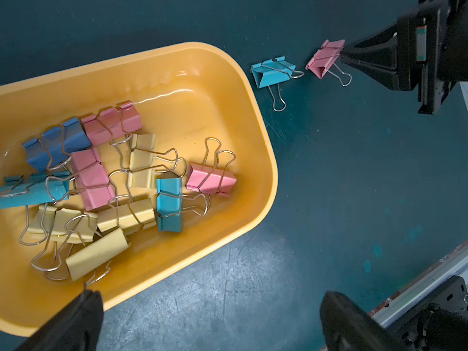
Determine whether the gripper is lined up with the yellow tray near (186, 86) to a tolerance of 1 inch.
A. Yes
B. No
B
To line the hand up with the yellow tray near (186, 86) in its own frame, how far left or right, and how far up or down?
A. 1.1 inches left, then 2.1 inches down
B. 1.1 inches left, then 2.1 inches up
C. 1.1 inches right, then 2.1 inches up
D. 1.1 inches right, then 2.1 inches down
B
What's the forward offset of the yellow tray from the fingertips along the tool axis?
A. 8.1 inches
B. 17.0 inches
A
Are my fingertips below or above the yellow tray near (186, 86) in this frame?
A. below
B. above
A
